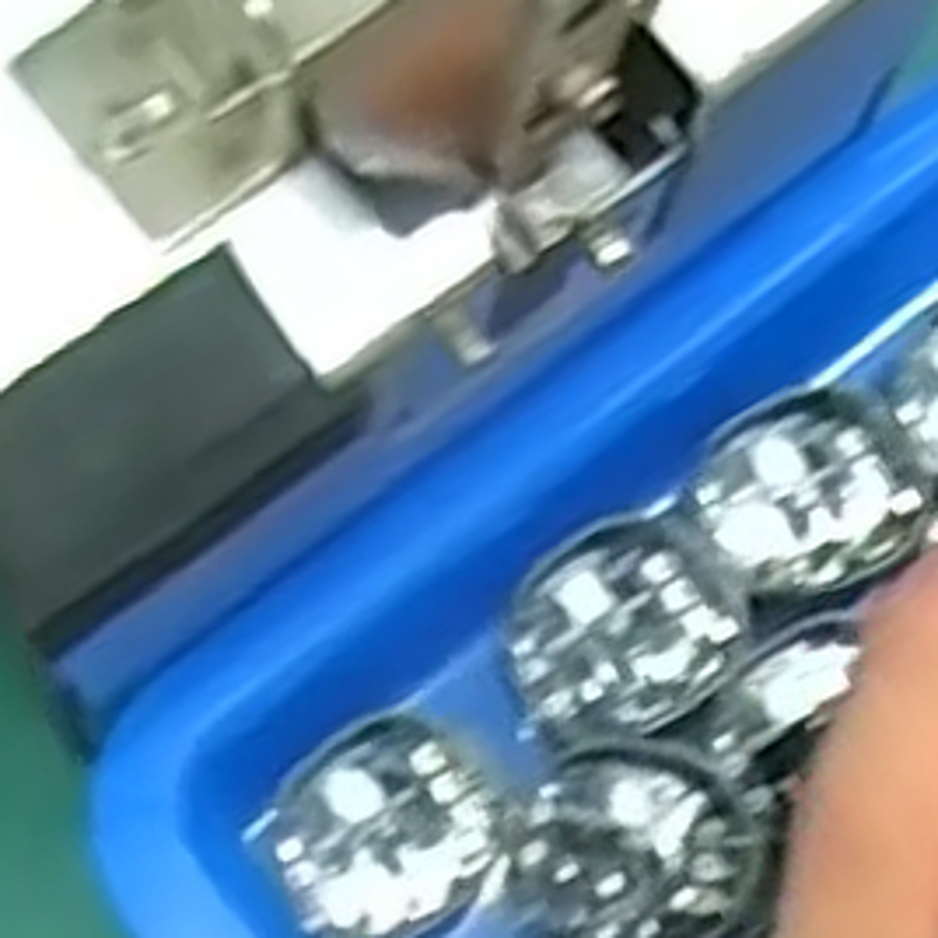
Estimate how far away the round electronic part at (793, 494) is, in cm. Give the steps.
Edge pixels: (714, 548), (899, 447)
Physical size ~ 2.6 cm
Apparent size = sqrt((899 - 714)**2 + (548 - 447)**2) = 211 px
Focal length ~ 2260 px
Depth = focal length * physical size / apparent size = 2260 * 2.6 / 211 = 27.8 cm
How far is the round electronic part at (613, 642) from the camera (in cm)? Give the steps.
Edge pixels: (505, 629), (751, 627)
Physical size ~ 3.0 cm
Apparent size = sqrt((751 - 505)**2 + (629 - 627)**2) = 246 px
Depth = focal length * physical size / apparent size = 2260 * 3.0 / 246 = 27.6 cm
